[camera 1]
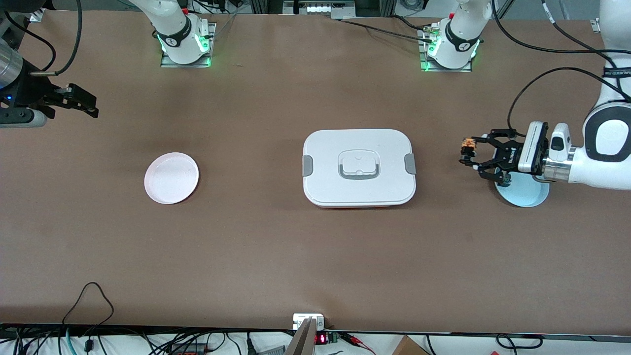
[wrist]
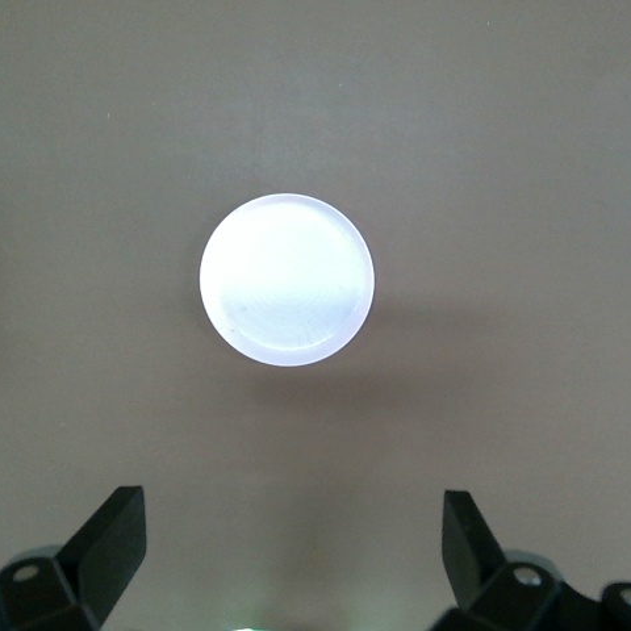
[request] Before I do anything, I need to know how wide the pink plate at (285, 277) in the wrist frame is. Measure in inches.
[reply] Roughly 7.3 inches
